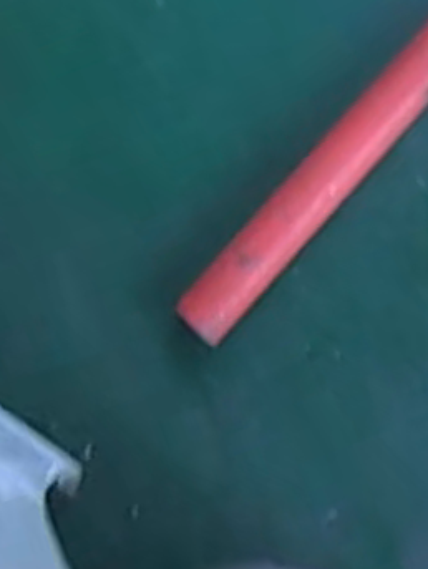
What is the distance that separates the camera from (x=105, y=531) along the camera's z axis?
32.04 inches

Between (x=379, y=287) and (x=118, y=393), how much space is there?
0.211m

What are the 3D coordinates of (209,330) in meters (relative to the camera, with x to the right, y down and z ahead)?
(-0.003, 0.034, 0.814)

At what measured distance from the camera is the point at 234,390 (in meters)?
0.830

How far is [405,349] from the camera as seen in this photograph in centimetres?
82.3

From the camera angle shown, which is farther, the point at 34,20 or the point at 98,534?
the point at 34,20

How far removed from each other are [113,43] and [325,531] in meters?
0.422

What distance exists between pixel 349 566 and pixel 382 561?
0.024 meters

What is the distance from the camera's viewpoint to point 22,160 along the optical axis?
34.84 inches

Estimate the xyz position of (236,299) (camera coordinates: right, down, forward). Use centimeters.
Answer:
(1.7, 1.0, 80.6)

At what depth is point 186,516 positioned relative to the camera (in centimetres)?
81.7

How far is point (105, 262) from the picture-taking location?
0.869 meters

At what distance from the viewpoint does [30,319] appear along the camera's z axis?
0.850 m

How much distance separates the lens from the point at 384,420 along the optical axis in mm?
822

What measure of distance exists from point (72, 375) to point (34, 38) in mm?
286

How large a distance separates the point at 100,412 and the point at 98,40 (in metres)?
0.308

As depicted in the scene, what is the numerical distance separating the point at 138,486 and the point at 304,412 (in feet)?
0.437

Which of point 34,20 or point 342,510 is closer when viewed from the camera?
point 342,510

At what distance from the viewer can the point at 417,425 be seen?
0.820 m

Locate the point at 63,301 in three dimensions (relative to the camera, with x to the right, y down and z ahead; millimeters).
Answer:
(-117, 12, 857)
